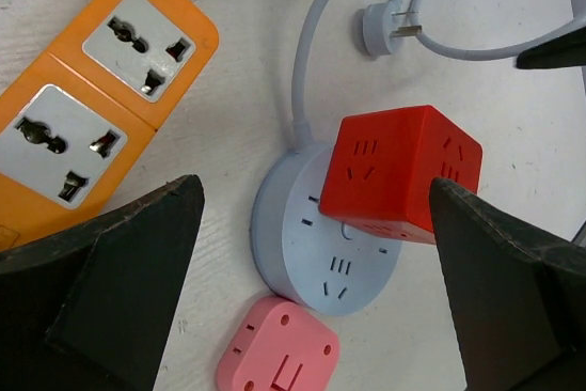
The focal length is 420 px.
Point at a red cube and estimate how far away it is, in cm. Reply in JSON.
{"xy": [391, 154], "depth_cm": 20.6}
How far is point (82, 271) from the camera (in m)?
0.08
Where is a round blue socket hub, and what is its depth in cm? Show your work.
Position in the image: (329, 266)
Edges: (269, 174), (365, 305)
Span in pixels = √((365 − 269)² + (305 − 174)²) = 162 px
True span ≈ 9.8 cm
Distance from the camera = focal length × true span ÷ span in pixels = 420 × 9.8 ÷ 162 = 25.4 cm
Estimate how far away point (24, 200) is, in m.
0.14
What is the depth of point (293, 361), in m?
0.23
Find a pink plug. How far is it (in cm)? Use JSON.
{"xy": [281, 349], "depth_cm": 22.5}
